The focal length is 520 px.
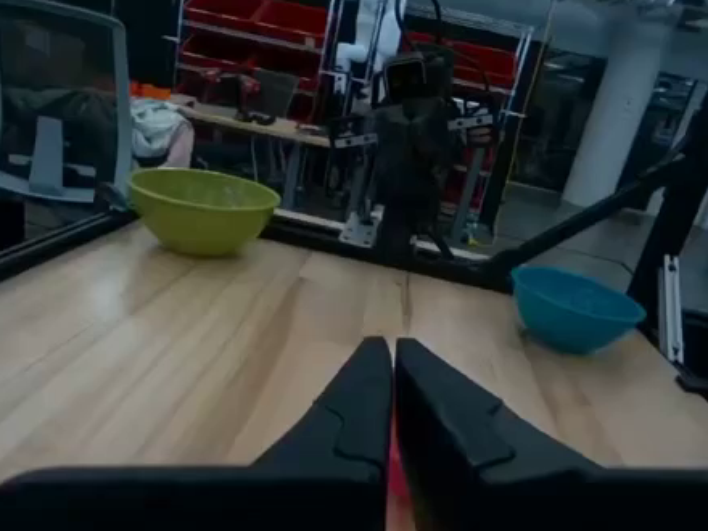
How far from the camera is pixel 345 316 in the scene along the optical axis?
1.931 feet

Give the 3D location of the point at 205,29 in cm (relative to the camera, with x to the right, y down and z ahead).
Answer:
(-99.8, -157.8, 350.3)

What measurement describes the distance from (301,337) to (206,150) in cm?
269.3

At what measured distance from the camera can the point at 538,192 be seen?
5030mm

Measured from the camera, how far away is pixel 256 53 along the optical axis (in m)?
3.561

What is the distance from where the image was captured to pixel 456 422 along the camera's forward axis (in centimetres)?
6.9

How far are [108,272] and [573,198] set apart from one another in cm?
504.0

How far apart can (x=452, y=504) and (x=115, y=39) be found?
2.064 meters

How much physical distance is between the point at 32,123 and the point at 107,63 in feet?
1.082

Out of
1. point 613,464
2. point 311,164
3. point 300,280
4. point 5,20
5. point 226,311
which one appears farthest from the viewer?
point 311,164

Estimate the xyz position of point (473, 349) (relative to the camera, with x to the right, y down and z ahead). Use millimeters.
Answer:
(131, 93, 571)

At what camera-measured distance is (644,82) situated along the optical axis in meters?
4.599

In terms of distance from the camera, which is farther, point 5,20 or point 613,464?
point 5,20

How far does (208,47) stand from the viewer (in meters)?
3.576

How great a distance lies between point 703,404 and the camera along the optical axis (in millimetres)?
553

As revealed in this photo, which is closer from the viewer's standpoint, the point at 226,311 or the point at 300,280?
the point at 226,311

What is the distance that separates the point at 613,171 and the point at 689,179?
4.604m

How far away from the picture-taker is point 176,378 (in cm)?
41.3

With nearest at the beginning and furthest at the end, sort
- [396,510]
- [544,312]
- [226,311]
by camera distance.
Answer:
[396,510]
[226,311]
[544,312]

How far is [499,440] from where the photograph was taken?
0.064 meters

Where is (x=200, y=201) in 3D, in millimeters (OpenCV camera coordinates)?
(-215, -88, 729)

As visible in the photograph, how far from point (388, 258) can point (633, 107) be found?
4.801 meters

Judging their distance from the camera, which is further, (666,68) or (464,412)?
(666,68)
